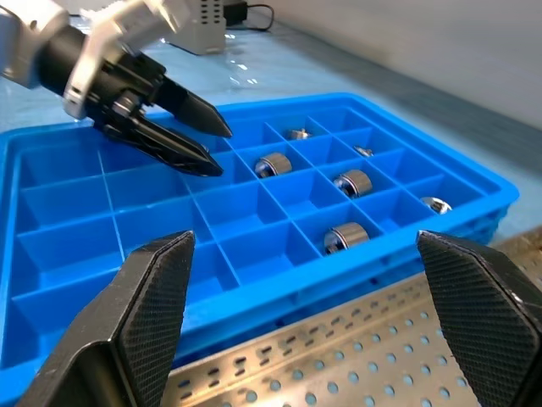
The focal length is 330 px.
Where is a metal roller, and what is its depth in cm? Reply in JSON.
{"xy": [343, 236], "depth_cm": 23.0}
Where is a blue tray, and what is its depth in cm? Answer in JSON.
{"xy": [85, 198], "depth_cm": 25.4}
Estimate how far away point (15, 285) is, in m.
0.174
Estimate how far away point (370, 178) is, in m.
0.303
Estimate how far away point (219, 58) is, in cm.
66.2
